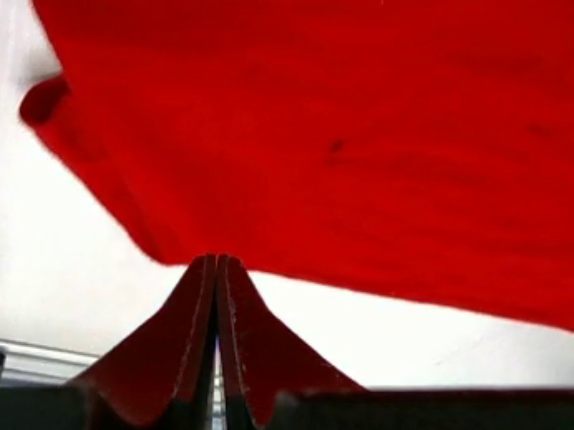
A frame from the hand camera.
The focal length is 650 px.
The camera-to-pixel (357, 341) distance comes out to 0.378 m.
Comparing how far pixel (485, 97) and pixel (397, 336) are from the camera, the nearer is pixel (485, 97).
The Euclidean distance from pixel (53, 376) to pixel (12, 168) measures 0.218 m.
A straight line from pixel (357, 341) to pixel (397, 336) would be 0.023 m long.
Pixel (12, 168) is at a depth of 0.242 m.
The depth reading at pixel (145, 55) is 0.197 m.
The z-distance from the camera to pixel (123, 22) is 0.186 m.
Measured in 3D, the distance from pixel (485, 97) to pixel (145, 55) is 0.110 m.
